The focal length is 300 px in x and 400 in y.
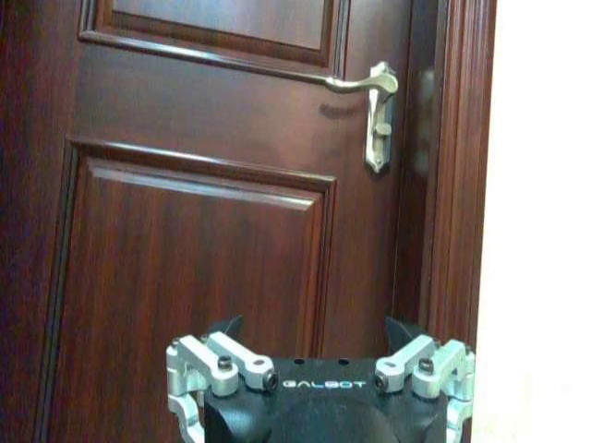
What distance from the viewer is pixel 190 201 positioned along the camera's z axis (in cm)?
49.6

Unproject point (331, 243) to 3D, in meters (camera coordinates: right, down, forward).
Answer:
(0.056, 0.022, 0.515)

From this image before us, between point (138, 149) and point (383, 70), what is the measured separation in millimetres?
429

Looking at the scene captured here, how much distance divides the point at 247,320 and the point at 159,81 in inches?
13.06

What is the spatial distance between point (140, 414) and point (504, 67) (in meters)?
0.707

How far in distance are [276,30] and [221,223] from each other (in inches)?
10.60

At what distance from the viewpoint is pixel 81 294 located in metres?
0.476

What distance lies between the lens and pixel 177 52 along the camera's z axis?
1.650 ft

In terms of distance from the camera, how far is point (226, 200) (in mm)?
502

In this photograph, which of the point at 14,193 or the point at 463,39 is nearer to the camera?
the point at 463,39

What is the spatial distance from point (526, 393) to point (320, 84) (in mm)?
488

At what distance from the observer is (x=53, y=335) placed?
1.545ft

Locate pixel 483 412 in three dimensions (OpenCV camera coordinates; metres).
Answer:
(0.272, 0.206, 0.440)

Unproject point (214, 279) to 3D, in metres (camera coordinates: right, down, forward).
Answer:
(-0.139, 0.066, 0.496)

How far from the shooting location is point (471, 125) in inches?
16.72

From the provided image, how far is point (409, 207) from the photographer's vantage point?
49.2 centimetres

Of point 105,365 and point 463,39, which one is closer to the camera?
point 463,39

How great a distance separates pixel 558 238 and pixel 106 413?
0.737 m

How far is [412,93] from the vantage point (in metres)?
0.516

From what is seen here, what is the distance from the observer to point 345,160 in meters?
0.523
